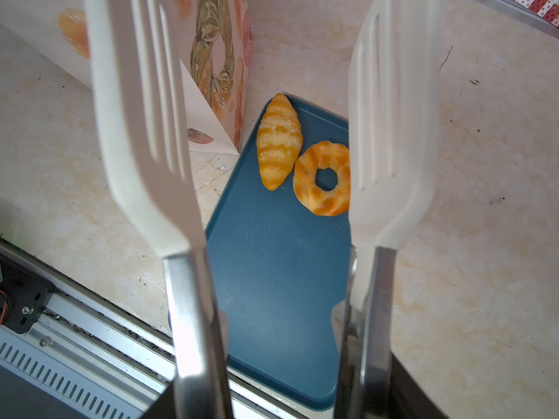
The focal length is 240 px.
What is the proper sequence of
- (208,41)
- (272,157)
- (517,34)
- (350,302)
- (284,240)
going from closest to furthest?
(350,302) → (208,41) → (272,157) → (284,240) → (517,34)

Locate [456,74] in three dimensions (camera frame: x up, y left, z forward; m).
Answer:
(0.214, -0.300, 0.382)

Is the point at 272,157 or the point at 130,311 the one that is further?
the point at 130,311

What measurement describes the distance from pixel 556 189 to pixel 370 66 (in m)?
0.501

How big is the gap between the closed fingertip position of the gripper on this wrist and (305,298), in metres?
0.265

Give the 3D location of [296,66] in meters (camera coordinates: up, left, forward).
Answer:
(0.226, -0.030, 0.390)

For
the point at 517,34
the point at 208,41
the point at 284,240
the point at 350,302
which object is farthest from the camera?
the point at 517,34

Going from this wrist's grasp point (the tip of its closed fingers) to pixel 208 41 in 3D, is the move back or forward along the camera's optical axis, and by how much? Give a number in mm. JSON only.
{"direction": "forward", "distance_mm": 118}

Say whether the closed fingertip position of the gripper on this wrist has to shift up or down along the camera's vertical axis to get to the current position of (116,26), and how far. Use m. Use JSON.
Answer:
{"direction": "up", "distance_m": 0.082}

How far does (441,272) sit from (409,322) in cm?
8.5

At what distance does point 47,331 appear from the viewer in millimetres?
356

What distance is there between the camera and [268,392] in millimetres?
342

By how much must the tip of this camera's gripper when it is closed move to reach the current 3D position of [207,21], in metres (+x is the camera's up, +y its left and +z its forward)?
(0.203, 0.065, 0.109)

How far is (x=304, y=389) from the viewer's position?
1.106 feet

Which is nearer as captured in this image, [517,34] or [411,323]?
[411,323]

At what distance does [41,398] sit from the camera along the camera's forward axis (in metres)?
0.348

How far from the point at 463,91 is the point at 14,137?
0.739 meters

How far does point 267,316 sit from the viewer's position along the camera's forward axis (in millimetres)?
347

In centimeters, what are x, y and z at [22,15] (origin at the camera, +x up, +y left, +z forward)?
(11.8, 16.6, 15.6)

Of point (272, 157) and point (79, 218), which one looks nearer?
point (272, 157)

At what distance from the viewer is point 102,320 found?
36.0 centimetres

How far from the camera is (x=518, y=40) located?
0.386 metres

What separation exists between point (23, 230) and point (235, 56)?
0.405 meters

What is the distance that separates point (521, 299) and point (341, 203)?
30.9cm

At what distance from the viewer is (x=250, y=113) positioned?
0.384m

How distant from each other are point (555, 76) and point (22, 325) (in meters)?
0.912

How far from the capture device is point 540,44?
384mm
